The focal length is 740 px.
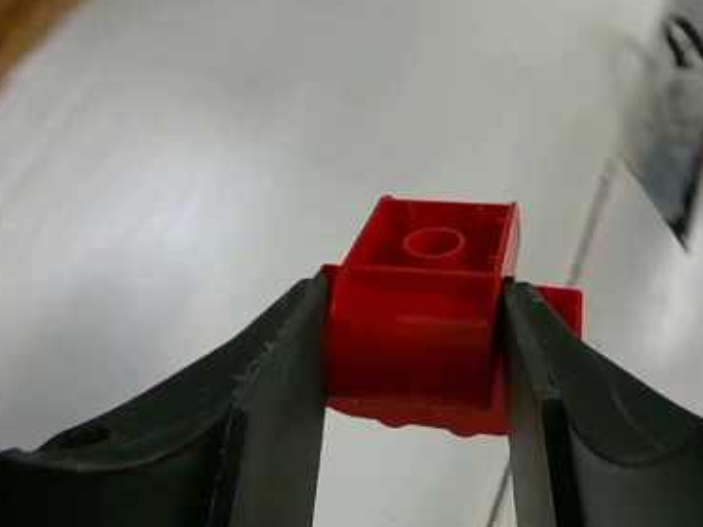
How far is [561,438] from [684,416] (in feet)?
0.051

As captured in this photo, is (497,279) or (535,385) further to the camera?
(497,279)

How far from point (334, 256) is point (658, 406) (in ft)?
0.850

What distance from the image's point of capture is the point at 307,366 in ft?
0.402

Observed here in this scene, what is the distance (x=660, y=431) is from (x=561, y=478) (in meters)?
0.012

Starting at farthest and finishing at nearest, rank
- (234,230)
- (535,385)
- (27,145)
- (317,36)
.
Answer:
(317,36) → (234,230) → (27,145) → (535,385)

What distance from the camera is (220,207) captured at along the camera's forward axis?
0.297 m

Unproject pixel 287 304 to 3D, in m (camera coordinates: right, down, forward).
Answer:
(-0.011, 0.007, 0.134)

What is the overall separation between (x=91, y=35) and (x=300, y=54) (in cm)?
8.8

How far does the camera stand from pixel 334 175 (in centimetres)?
33.3

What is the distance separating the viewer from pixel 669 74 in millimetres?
527

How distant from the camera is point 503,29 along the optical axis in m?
0.406

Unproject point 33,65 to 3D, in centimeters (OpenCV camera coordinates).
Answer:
(-10.2, -6.4, 24.9)

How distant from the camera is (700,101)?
50.9 cm

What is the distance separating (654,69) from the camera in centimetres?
52.7

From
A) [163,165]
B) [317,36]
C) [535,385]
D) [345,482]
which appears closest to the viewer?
[535,385]

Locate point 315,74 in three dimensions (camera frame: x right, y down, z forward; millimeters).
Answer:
(-15, -82, 322)

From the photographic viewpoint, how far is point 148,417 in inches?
3.39

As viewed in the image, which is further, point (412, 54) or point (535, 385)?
point (412, 54)

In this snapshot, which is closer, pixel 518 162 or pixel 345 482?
pixel 345 482

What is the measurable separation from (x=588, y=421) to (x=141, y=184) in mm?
227

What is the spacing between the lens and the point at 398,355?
0.453 feet

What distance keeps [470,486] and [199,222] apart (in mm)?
218
